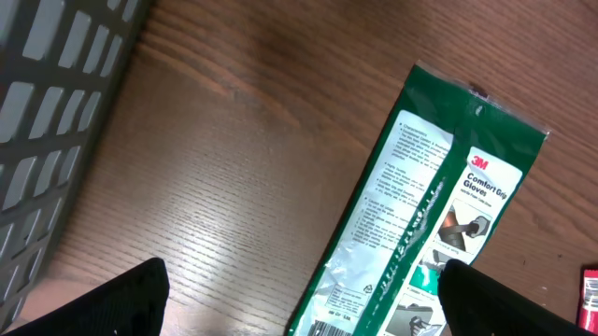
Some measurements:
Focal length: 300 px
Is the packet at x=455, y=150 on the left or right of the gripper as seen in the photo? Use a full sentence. To bring the tool in line with the packet at x=455, y=150, nudge it right.
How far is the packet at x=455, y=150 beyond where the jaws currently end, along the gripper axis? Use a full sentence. Along the gripper's pointing direction, the packet at x=455, y=150 lies ahead of the fingertips by 7 inches.
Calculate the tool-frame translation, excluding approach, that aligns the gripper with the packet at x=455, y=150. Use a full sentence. In the end effector's frame, pointing the fingers straight at the packet at x=455, y=150 calls for a shift of 5 inches right and 1 inch down.
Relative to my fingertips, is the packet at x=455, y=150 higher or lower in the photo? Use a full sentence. In the photo, the packet at x=455, y=150 appears higher than the fingertips.
